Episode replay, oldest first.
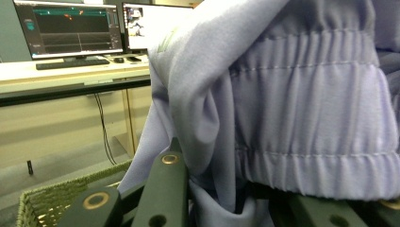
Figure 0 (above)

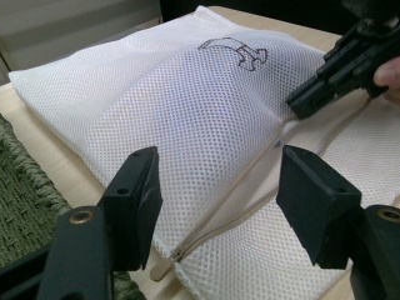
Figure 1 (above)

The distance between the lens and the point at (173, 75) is 27.1 cm.
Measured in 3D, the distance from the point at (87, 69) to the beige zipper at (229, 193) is 32.3 cm.
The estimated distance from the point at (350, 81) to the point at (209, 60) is 13.8 cm.
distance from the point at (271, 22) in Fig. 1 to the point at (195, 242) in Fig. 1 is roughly 50.7 cm
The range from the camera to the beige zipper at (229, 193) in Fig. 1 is 22.4 cm.
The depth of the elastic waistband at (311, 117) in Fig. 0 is 5.6 cm.
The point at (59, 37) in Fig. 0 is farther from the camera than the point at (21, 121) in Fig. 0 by 23.0 cm.
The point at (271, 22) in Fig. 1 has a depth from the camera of 55.1 cm.
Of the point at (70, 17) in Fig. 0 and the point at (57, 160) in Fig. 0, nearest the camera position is the point at (70, 17) in Fig. 0.
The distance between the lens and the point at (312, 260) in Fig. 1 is 7.9 cm.
